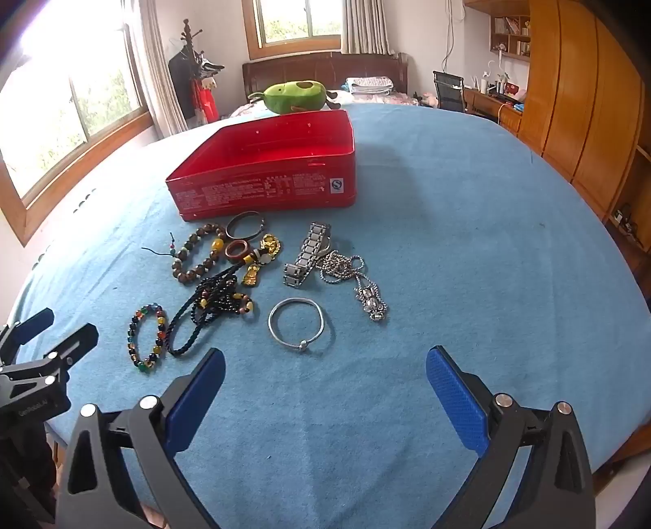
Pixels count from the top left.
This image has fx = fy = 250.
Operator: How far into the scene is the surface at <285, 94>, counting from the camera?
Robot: 55.8 centimeters
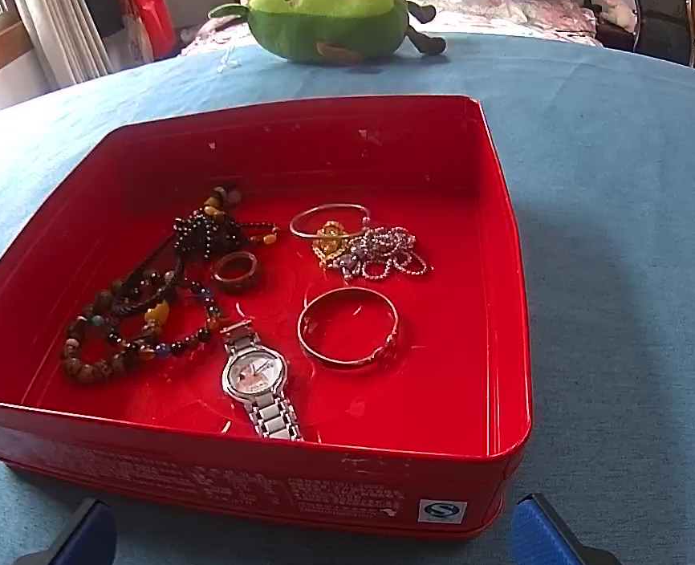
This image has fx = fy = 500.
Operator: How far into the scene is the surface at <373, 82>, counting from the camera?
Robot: 47.3 centimeters
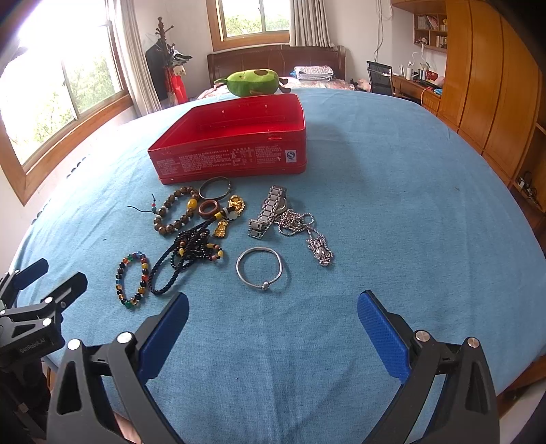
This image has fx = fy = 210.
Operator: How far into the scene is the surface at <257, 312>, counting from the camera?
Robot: 18.1 centimeters
